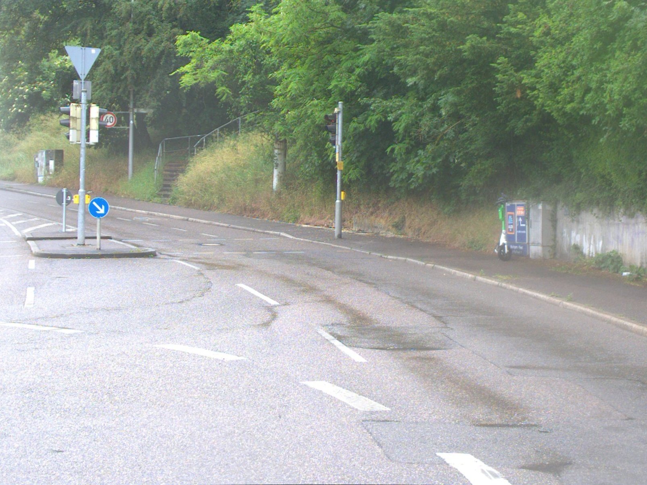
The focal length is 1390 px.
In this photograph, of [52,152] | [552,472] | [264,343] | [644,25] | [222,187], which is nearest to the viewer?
[552,472]

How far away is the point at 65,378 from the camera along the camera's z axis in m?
11.7

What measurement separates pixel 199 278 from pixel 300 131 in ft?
59.1

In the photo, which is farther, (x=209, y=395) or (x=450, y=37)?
(x=450, y=37)

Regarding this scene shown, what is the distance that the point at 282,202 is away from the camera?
41401 millimetres

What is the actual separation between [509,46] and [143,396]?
15.6m

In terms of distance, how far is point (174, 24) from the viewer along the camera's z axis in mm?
51022

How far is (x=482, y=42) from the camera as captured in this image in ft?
80.9

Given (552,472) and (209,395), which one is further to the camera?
(209,395)

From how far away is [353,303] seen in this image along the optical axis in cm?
1902

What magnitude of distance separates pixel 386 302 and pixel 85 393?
875cm

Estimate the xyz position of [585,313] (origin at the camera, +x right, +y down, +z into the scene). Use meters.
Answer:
(3.39, 0.92, 17.95)

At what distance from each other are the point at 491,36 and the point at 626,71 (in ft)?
18.3

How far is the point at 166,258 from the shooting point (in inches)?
1099

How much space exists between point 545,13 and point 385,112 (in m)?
10.2

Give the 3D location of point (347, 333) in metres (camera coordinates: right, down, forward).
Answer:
(0.28, 1.02, 15.61)

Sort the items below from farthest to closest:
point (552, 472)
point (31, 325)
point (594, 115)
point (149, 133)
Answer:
point (149, 133) → point (594, 115) → point (31, 325) → point (552, 472)

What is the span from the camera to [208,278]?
22755 millimetres

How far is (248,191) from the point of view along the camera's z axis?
43478 millimetres

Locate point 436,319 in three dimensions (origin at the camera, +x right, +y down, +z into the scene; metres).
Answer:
(1.39, 0.95, 17.01)

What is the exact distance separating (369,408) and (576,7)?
14.0m

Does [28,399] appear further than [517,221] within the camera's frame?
No

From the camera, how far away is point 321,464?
318 inches
